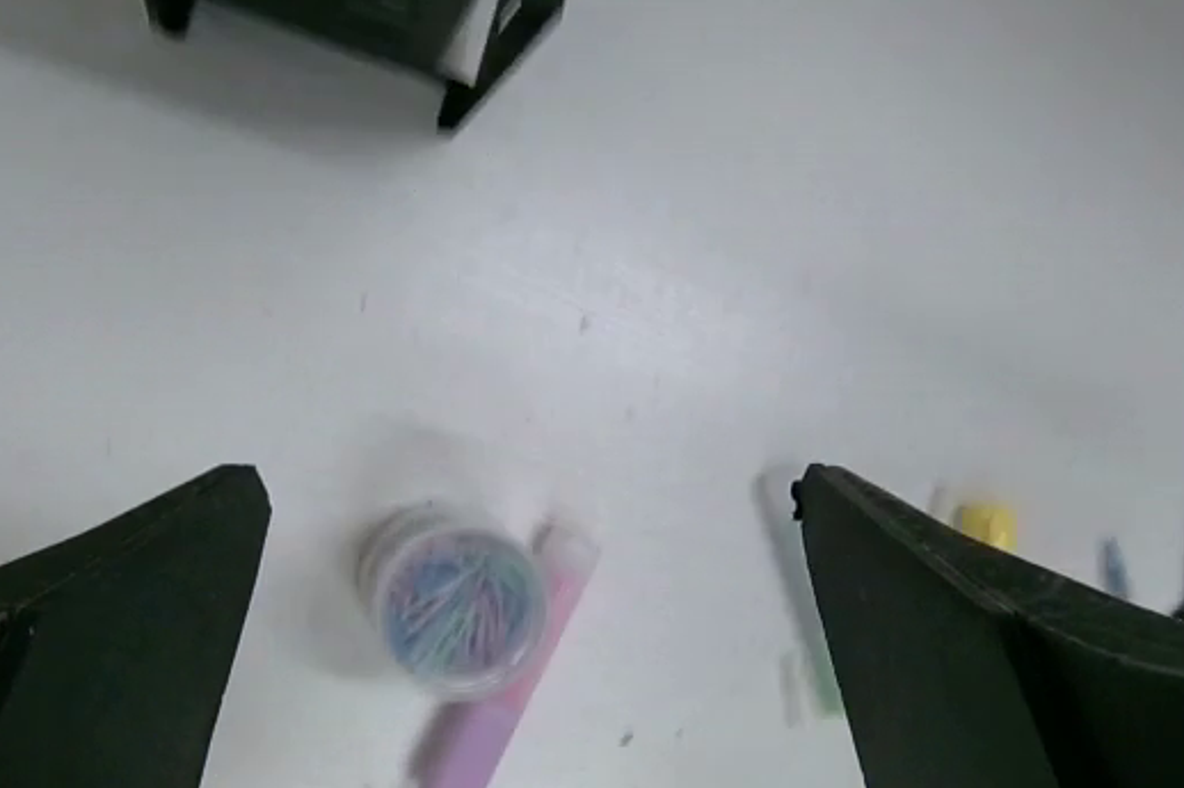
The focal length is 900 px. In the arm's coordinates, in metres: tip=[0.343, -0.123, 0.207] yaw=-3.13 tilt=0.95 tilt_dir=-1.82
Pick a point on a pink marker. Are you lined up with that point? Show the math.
Pink marker: at (472, 736)
Where the gripper would land, going straight down: (373, 438)
Offset right in the image ≈ 0.034 m
Offset up in the image ≈ -0.111 m
Image right, in the arm's axes = (cos(yaw), sin(yaw)) = (cos(-3.13), sin(-3.13)) = (-1.000, -0.012)
Image up, in the arm's axes = (-sin(yaw), cos(yaw)) = (0.012, -1.000)
Move = offset right × image right + offset up × image up = 0.034 × (-1.000, -0.012) + (-0.111) × (0.012, -1.000) = (-0.035, 0.111) m
Goal = tip + move = (0.343, -0.123) + (-0.035, 0.111) = (0.308, -0.012) m
Length of the move = √((-0.035)² + 0.111²) = 0.116 m
Lined up (within 0.02 m)? 0.116 ≥ 0.02, so no
